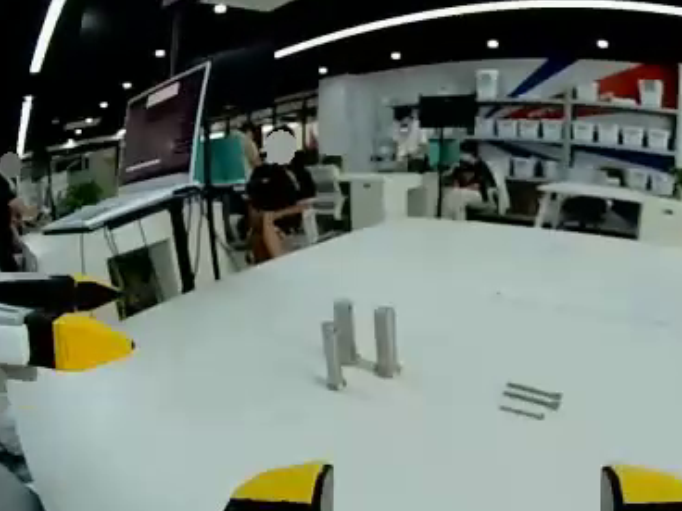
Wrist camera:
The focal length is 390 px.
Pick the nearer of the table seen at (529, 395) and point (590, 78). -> The table seen at (529, 395)
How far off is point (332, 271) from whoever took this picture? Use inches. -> 28.2 in
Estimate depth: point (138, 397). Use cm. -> 34.9 cm
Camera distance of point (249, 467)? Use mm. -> 251 mm
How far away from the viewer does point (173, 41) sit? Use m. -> 0.772 m
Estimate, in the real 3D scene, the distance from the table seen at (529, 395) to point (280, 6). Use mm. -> 4385 mm
